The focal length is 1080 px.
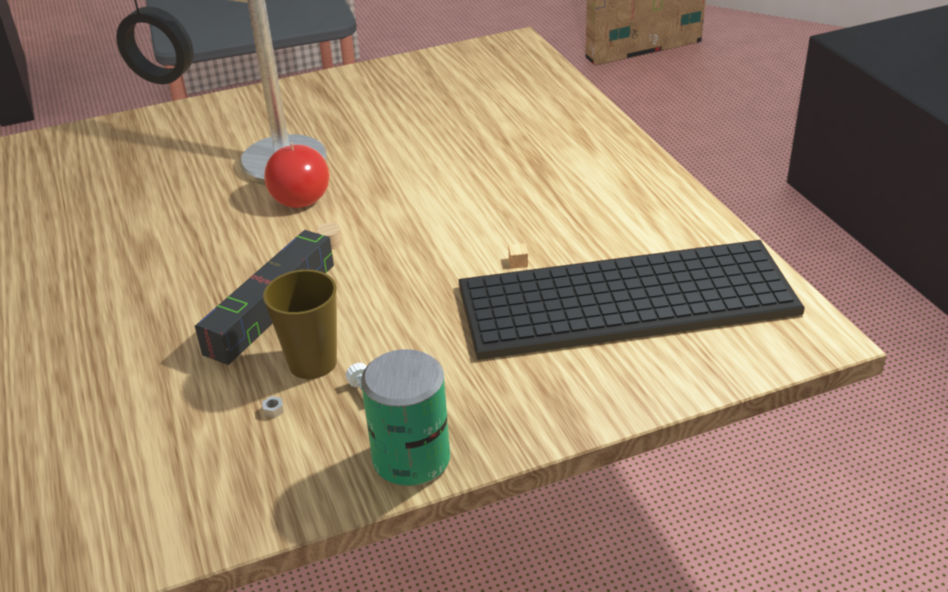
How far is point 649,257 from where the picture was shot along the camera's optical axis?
1238 millimetres

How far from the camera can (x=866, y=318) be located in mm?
2213

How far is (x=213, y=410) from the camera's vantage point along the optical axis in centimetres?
109.3

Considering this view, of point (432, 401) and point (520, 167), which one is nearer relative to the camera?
point (432, 401)

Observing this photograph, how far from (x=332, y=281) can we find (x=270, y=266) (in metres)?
0.145

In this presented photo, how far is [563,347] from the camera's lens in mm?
1142

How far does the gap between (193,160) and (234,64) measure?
1.740 metres

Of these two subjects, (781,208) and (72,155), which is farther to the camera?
(781,208)

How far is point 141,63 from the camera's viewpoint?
4.794 ft

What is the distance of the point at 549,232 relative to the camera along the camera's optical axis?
4.314 feet

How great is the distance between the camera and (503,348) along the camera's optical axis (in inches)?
44.50

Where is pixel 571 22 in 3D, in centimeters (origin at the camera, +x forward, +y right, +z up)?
(341.3, 30.7, 86.3)

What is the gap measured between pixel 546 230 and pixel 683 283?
20.0 cm

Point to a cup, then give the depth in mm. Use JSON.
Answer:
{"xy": [306, 328], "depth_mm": 1072}

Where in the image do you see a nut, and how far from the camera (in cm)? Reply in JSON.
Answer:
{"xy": [274, 410], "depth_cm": 107.4}

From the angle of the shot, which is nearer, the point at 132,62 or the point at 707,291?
the point at 707,291

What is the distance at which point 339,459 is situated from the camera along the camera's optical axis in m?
1.032

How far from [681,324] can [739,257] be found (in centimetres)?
13.6

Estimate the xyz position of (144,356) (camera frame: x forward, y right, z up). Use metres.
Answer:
(1.164, -0.354, -0.065)
